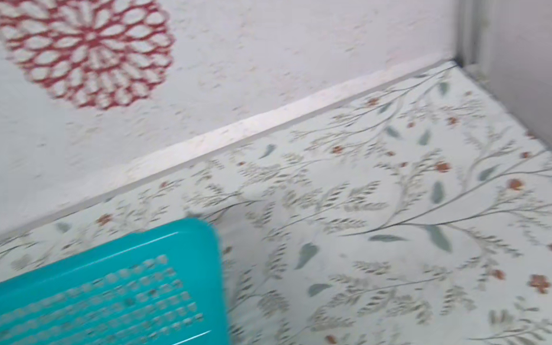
the spot at <272, 123> z distance from camera: 22.4 in
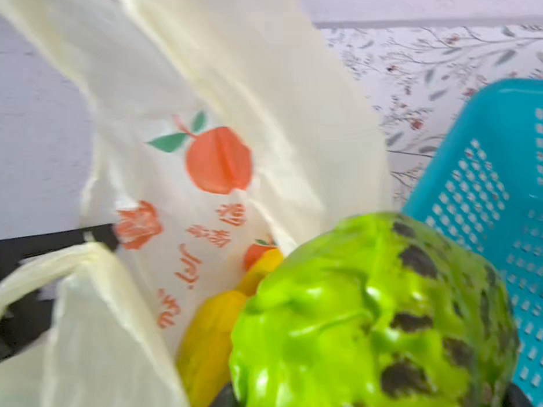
the spot at <282, 294> z distance from camera: 3.0 in
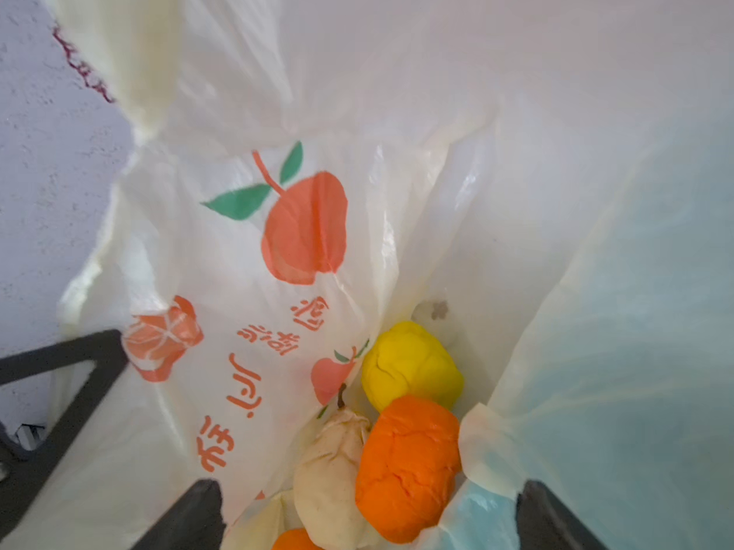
the spot at <338, 466> z distance from camera: 9.9 in
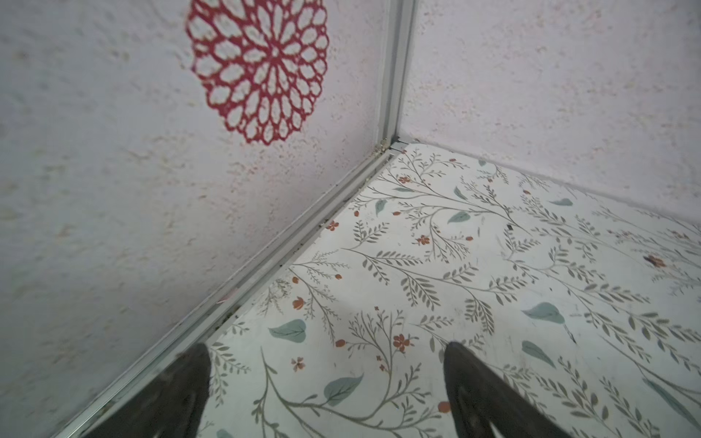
the spot at <417, 254> z distance from camera: 10.5 in
